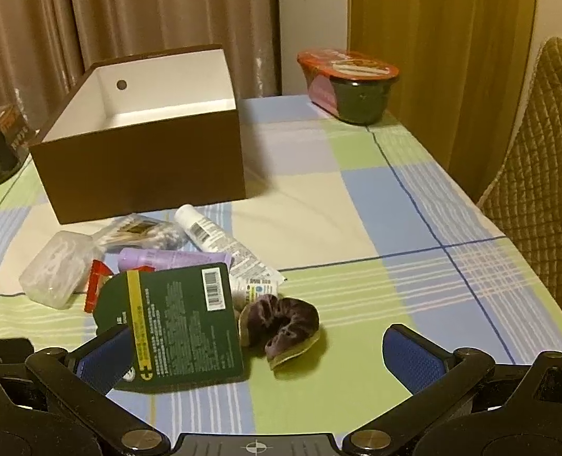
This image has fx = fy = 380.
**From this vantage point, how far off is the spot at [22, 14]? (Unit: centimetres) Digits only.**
110.3

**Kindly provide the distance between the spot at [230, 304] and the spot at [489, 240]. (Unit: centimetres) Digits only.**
29.6

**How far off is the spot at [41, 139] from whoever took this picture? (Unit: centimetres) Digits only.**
38.6

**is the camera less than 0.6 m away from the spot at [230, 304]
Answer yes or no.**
Yes

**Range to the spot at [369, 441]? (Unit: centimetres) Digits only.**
5.7

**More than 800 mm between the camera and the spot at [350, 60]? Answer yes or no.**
No

